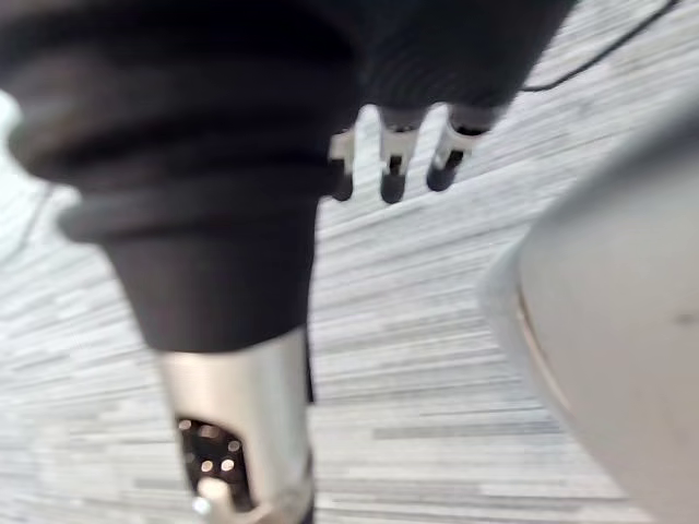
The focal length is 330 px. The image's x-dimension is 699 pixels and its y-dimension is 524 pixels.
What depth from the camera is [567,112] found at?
48.6 centimetres

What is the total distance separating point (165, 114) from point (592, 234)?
0.133m

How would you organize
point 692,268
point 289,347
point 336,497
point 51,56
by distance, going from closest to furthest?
point 51,56 → point 289,347 → point 692,268 → point 336,497

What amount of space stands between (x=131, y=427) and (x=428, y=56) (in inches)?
46.66

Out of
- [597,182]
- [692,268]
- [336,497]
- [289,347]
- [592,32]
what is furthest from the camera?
[336,497]

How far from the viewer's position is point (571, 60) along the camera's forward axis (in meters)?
0.482

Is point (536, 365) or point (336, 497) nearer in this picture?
point (536, 365)

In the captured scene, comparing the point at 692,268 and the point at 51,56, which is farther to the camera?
the point at 692,268

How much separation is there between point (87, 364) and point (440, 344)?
110.6 centimetres

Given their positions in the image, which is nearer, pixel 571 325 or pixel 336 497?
pixel 571 325

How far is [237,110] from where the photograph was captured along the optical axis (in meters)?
0.043

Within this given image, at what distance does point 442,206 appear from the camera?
0.562m

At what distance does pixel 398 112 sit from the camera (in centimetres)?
8.5

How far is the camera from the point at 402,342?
59.4 centimetres

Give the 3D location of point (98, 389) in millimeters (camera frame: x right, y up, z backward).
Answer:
(-757, -358, -1021)

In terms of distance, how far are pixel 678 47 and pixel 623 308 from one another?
58.3 cm

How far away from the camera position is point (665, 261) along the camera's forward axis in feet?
0.333

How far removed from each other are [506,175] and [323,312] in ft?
1.330

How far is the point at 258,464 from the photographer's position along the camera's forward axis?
0.056 meters

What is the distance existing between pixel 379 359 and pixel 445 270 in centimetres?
20.5

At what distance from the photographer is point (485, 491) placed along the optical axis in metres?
0.535

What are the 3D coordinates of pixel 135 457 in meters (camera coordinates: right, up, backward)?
(-0.590, -0.528, -0.940)

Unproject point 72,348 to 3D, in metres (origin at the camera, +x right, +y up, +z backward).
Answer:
(-0.893, -0.246, -1.086)
